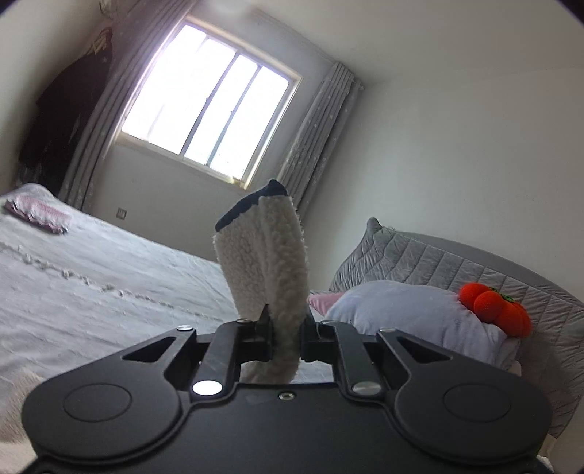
### Compared with the surface at <105, 217>, is the surface at <198, 130> farther from the camera? Yes or no?
yes

### For this image, determine the depth of the surface at <457, 263>. In m, please.
It's 1.25 meters away.

### how far away is the surface at <184, 236> from the camera in this shot
In m, please.
Estimated at 2.26 meters.

### Please tell me the depth of the surface at <240, 146> as seen from the camera. In m, please.
Around 2.47 meters.

### What is the true 3D distance from the surface at <195, 184> to the surface at <149, 228> in m?
0.55 meters

